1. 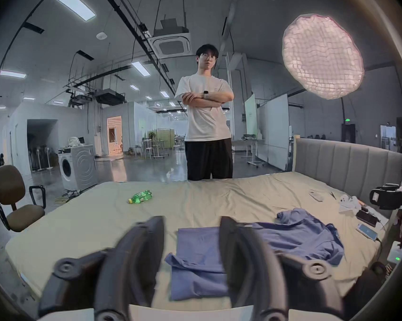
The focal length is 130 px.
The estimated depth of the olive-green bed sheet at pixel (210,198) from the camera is 81 centimetres.
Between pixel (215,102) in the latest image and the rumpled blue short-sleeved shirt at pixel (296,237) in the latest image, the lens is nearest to the rumpled blue short-sleeved shirt at pixel (296,237) in the latest image.
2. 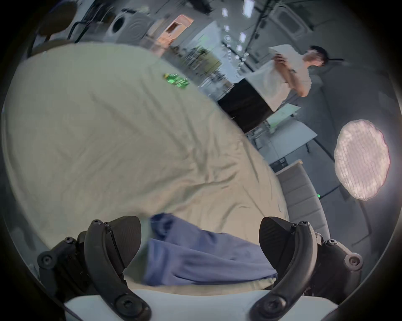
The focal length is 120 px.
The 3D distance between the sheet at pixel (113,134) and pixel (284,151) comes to 343 centimetres.
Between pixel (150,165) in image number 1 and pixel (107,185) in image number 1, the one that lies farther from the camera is pixel (150,165) in image number 1.
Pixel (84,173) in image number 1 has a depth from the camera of 189 centimetres.
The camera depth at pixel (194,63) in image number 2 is 452 centimetres.
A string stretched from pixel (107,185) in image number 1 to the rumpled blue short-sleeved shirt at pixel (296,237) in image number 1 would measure 139 centimetres.
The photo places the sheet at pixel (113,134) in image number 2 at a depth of 20 centimetres.
